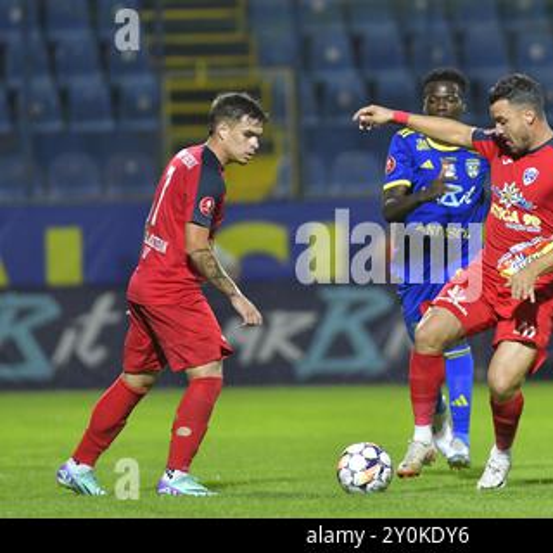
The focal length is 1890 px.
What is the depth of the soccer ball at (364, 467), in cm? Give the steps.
Endpoints: (336, 467), (392, 467)
True span ~ 26.7 cm
Span in the image = 392 - 336 = 56 px
Distance = focal length * true span / span in the image = 1890 * 26.7 / 56 = 901.1 cm
